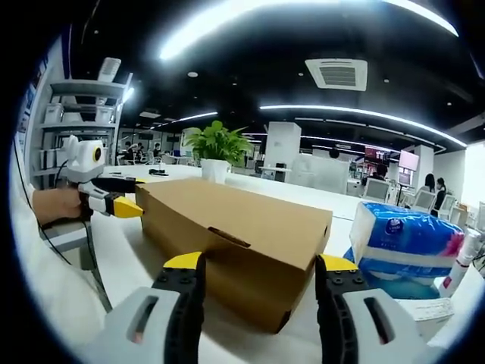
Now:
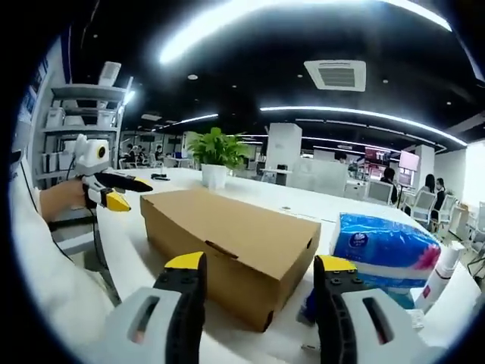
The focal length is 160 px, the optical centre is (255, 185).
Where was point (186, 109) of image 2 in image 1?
[185, 107]
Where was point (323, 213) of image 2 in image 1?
[330, 206]
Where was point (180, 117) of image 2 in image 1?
[179, 115]
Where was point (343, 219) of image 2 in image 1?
[370, 207]
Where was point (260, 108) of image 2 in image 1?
[259, 107]
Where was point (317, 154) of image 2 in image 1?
[316, 153]
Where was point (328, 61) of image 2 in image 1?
[329, 60]
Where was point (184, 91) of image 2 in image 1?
[184, 88]
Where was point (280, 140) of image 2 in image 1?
[279, 139]
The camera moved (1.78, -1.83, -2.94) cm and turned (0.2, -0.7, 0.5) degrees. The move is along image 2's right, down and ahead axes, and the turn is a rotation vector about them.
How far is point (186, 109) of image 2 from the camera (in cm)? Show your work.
Same point in image 1: (185, 107)
Lens distortion: too large to triangulate
Depth by eye ≈ 441.4 cm
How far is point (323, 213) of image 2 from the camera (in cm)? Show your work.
Same point in image 1: (330, 206)
Lens distortion: too large to triangulate
Depth by eye ≈ 59.4 cm
